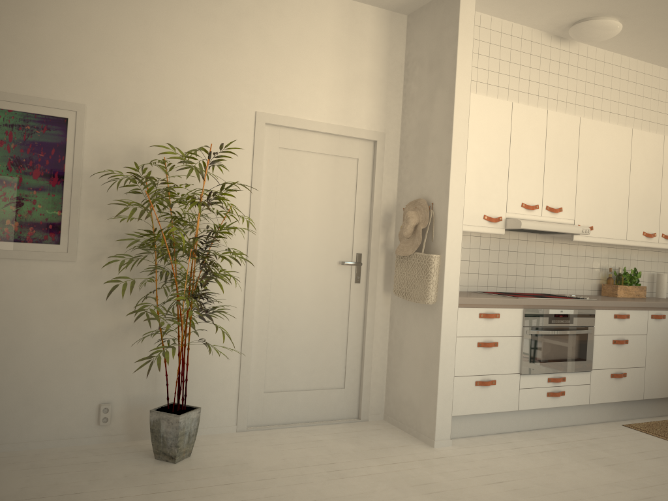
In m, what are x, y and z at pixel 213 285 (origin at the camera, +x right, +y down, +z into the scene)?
(-0.74, 0.24, 3.57)

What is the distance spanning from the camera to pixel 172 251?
3462 mm

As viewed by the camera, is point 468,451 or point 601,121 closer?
point 468,451

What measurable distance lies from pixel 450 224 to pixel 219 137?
1527 millimetres

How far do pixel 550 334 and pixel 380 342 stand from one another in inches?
46.5

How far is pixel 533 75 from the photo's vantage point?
426cm

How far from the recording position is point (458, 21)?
361 cm

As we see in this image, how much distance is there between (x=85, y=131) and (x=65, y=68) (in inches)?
13.9

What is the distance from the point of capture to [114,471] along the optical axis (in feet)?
9.58

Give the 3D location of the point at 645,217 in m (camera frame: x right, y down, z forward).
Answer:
(2.59, -0.24, 4.81)

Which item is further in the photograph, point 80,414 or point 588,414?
point 588,414

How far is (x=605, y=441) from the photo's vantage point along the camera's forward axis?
154 inches

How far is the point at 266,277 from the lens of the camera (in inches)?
148

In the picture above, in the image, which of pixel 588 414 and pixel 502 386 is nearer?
pixel 502 386

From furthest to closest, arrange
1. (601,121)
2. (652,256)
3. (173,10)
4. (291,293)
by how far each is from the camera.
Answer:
1. (652,256)
2. (601,121)
3. (291,293)
4. (173,10)

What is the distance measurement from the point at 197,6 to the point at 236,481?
8.91 feet

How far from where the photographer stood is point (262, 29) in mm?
3684

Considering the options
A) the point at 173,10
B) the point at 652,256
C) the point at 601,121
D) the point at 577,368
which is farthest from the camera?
the point at 652,256

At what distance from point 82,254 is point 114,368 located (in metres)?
0.68

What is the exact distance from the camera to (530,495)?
9.61 feet

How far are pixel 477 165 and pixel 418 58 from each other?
845 millimetres

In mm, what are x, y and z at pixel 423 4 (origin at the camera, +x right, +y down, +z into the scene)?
(609, -1655, 3957)

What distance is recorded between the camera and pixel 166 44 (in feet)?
11.2
